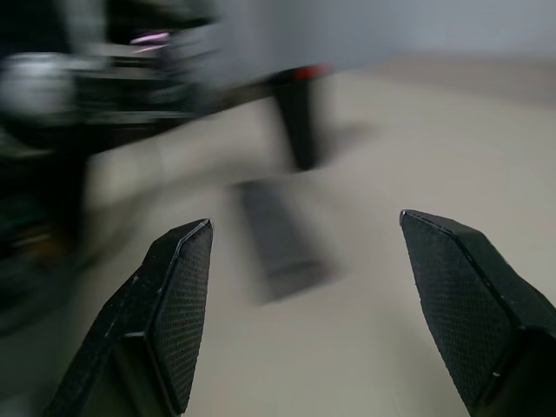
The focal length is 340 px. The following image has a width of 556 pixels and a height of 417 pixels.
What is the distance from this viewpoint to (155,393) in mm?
63

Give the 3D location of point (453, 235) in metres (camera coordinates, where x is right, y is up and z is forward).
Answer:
(0.040, -0.006, 0.076)

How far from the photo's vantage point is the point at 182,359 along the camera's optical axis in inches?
2.81

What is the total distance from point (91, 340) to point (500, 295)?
0.237ft

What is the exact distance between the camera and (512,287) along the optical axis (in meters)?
0.06

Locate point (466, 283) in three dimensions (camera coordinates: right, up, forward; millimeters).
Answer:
(39, -15, 69)

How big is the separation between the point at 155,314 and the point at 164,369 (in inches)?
0.44

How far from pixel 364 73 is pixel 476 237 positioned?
0.86 meters

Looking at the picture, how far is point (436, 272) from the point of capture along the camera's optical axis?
8.1 centimetres

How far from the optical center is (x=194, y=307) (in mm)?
81

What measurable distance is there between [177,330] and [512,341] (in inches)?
2.42

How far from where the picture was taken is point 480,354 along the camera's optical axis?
65 mm

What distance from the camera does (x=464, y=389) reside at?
2.77 inches

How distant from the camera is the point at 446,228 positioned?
0.08m

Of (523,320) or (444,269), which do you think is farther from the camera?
(444,269)

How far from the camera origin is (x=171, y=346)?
0.07 m

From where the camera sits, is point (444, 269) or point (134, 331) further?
point (444, 269)

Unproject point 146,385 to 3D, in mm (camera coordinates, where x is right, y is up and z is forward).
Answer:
(-23, -32, 62)
